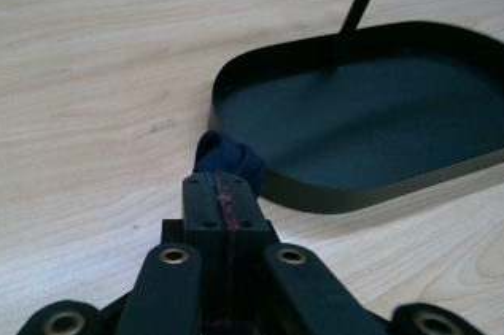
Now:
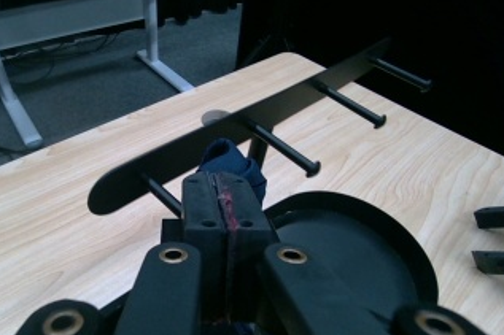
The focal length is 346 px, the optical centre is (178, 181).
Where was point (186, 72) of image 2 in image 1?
hidden
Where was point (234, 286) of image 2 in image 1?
on the gripper
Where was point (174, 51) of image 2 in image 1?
out of view
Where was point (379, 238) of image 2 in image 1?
[499, 84]
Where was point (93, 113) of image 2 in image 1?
hidden
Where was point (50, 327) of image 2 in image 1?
on the gripper
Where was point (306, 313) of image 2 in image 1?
on the gripper
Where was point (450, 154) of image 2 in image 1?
out of view
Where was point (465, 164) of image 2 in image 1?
out of view
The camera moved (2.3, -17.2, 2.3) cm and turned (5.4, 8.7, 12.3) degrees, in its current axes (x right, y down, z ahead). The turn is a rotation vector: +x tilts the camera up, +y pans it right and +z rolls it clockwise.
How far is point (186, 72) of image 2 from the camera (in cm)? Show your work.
In image 1: hidden, so can't triangulate
Estimated depth ≈ 176.6 cm
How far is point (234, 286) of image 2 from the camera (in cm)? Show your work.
In image 1: it moves with the camera, so can't triangulate
Estimated depth ≈ 8.3 cm
